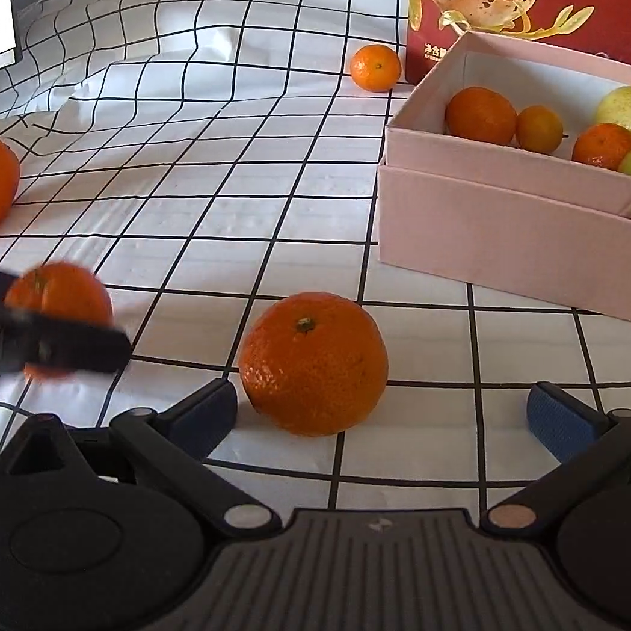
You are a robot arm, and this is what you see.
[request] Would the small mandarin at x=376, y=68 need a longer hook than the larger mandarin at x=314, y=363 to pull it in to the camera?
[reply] Yes.
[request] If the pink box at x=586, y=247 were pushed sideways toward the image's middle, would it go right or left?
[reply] Left.
